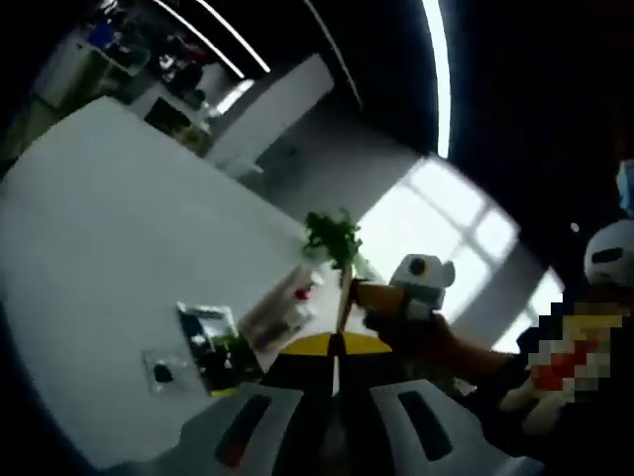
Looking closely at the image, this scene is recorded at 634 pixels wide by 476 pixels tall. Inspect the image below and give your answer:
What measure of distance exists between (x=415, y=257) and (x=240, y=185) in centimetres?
120.9

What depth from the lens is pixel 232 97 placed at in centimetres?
389.9

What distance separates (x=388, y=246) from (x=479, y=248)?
48.12 inches

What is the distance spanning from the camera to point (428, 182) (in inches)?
100.23

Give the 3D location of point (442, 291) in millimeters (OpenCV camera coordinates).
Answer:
(156, 70, 234)

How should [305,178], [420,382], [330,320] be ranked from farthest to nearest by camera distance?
[305,178]
[330,320]
[420,382]

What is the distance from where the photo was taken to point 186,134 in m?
2.551

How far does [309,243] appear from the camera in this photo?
1.178 metres

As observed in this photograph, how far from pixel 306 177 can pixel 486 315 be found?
3285 mm

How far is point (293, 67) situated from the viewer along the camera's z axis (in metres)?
2.224

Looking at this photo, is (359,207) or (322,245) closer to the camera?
(322,245)

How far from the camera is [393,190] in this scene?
2.714m

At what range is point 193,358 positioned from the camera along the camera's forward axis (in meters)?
0.218

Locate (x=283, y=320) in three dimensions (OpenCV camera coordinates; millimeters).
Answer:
(-65, 144, 339)

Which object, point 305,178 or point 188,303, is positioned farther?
point 305,178

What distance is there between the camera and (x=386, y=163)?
9.331ft

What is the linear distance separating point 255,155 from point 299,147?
90.1 cm

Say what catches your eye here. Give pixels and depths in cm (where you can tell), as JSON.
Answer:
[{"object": "white table", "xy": [120, 228]}, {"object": "dark green sachet", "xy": [210, 345], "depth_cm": 26.1}, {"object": "green plant", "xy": [336, 236], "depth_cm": 114.1}, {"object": "small clear packet", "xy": [163, 374]}, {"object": "clear storage box", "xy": [282, 316]}]
